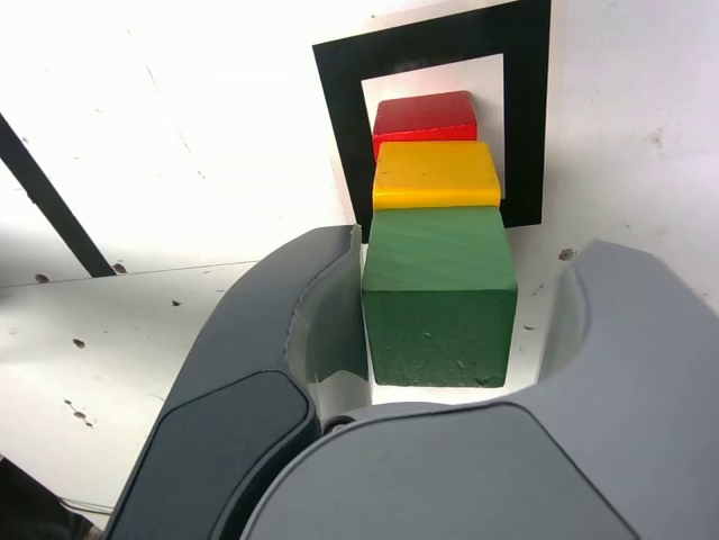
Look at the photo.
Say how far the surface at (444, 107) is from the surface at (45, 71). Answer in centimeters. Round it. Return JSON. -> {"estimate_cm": 19}
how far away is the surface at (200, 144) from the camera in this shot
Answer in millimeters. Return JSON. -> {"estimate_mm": 224}
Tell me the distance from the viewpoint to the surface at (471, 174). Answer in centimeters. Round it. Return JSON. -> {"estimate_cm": 14}
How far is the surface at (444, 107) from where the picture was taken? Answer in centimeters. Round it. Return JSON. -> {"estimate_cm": 18}
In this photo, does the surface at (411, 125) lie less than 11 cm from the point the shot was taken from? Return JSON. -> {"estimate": false}
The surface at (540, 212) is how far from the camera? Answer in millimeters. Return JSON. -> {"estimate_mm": 227}
